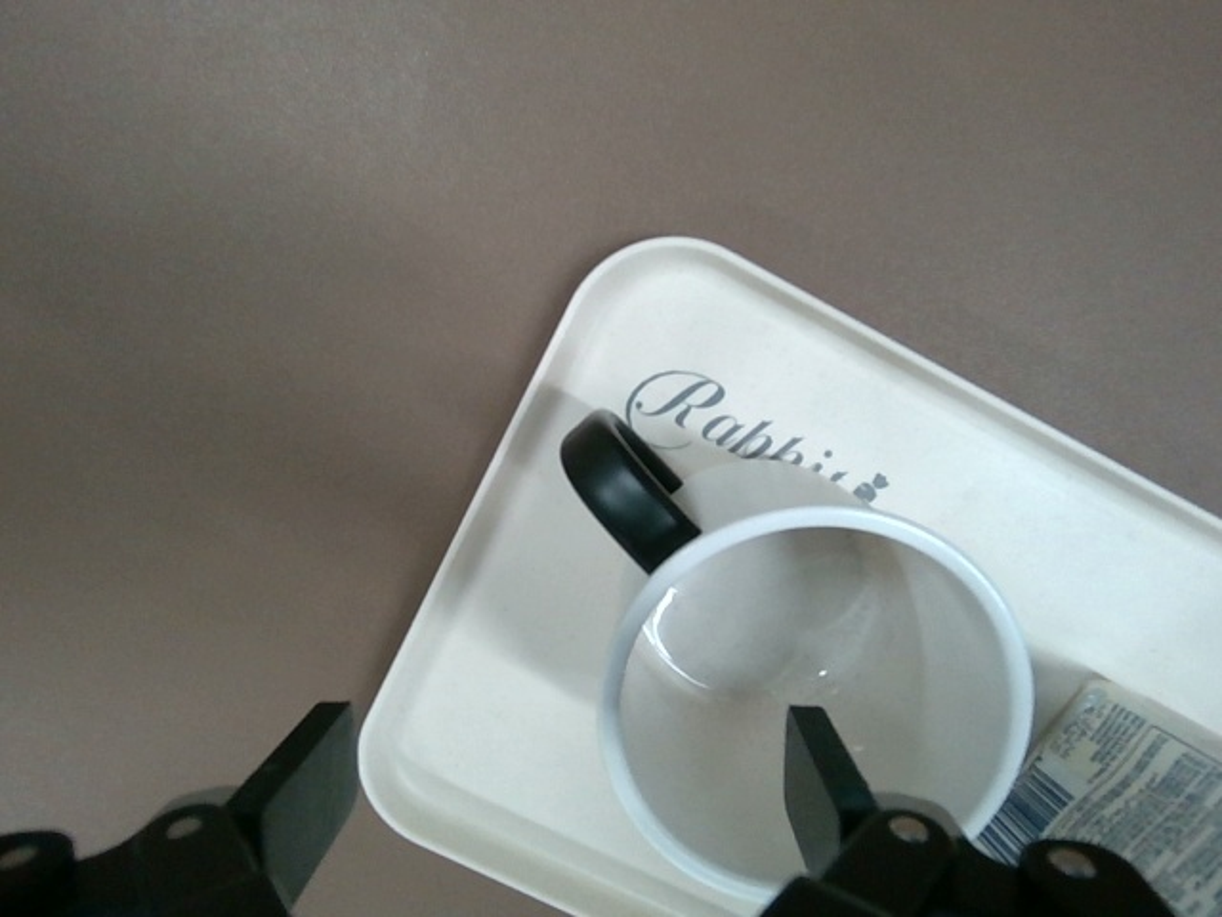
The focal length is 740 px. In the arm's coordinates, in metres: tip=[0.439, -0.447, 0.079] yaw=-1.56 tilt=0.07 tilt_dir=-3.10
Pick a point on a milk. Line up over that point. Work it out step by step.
Milk: pixel (1127, 791)
Going straight down, the gripper lands at: (585, 617)
Offset right in the picture ≈ 0.161 m
Offset up in the picture ≈ -0.046 m
Picture right, in the arm's axes = (cos(yaw), sin(yaw)) = (cos(-1.56), sin(-1.56)) = (0.011, -1.000)
Picture up, in the arm's axes = (-sin(yaw), cos(yaw)) = (1.000, 0.011)
Move = offset right × picture right + offset up × picture up = 0.161 × (0.011, -1.000) + (-0.046) × (1.000, 0.011) = (-0.044, -0.162) m
Target = tip + move = (0.439, -0.447) + (-0.044, -0.162) = (0.395, -0.609) m
Distance to move = √((-0.044)² + (-0.162)²) = 0.168 m
Lined up before the move (within 0.02 m)? 0.168 ≥ 0.02, so no
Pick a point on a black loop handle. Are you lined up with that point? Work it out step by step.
Black loop handle: pixel (621, 482)
Going straight down, the gripper lands at: (585, 617)
Offset right in the picture ≈ 0.013 m
Offset up in the picture ≈ 0.057 m
Picture right, in the arm's axes = (cos(yaw), sin(yaw)) = (cos(-1.56), sin(-1.56)) = (0.011, -1.000)
Picture up, in the arm's axes = (-sin(yaw), cos(yaw)) = (1.000, 0.011)
Move = offset right × picture right + offset up × picture up = 0.013 × (0.011, -1.000) + 0.057 × (1.000, 0.011) = (0.057, -0.012) m
Target = tip + move = (0.439, -0.447) + (0.057, -0.012) = (0.496, -0.459) m
Distance to move = √(0.057² + (-0.012)²) = 0.058 m
Lined up (within 0.02 m)? 0.058 ≥ 0.02, so no
